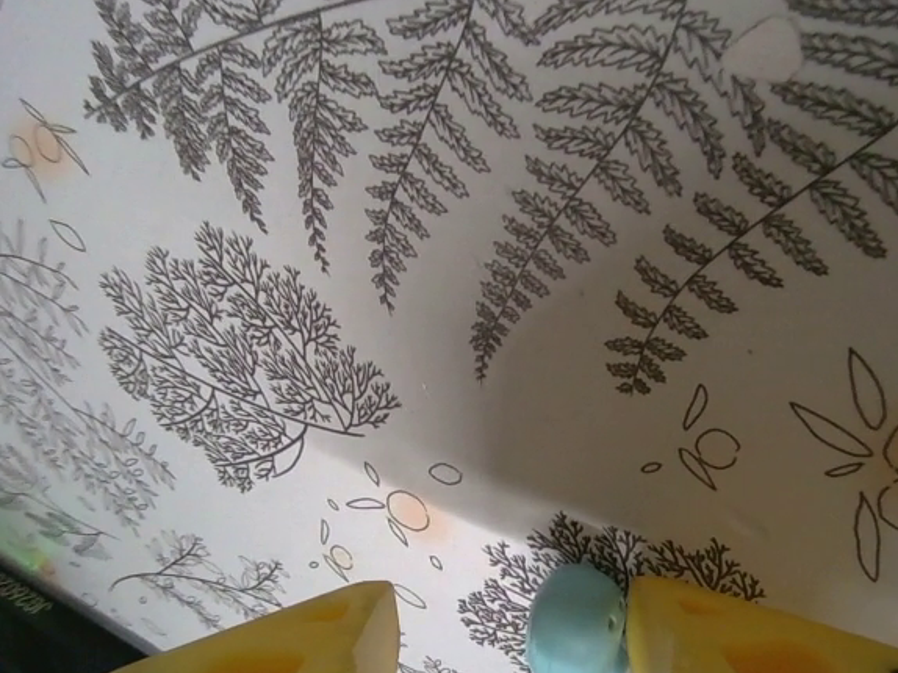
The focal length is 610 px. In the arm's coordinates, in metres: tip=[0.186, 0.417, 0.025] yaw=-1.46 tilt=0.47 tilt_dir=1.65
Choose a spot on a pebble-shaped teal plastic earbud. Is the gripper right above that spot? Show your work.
Pebble-shaped teal plastic earbud: pixel (574, 648)
Going straight down, the gripper lands at: (542, 560)
Offset right in the image ≈ 0.009 m
Offset up in the image ≈ -0.007 m
Image right, in the arm's axes = (cos(yaw), sin(yaw)) = (cos(-1.46), sin(-1.46)) = (0.111, -0.994)
Image up, in the arm's axes = (-sin(yaw), cos(yaw)) = (0.994, 0.111)
Move = offset right * image right + offset up * image up = 0.009 * (0.111, -0.994) + (-0.007) * (0.994, 0.111) = (-0.006, -0.010) m
Target = tip + move = (0.186, 0.417) + (-0.006, -0.010) = (0.180, 0.407) m
Distance to move = sqrt((-0.006)^2 + (-0.010)^2) = 0.012 m
Lined up (within 0.02 m)? 0.012 < 0.02, so yes
